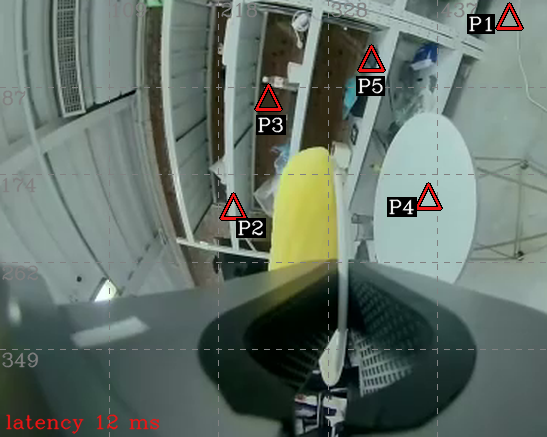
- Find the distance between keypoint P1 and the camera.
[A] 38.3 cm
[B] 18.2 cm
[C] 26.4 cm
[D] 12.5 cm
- A
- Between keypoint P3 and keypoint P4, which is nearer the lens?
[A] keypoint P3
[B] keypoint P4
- B
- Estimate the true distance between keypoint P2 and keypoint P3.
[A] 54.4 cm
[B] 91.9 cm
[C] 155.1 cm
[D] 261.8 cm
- B
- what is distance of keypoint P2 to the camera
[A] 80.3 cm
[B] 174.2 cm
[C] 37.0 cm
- B
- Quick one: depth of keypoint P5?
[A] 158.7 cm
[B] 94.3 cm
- B
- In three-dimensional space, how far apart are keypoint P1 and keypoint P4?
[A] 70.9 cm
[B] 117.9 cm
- B
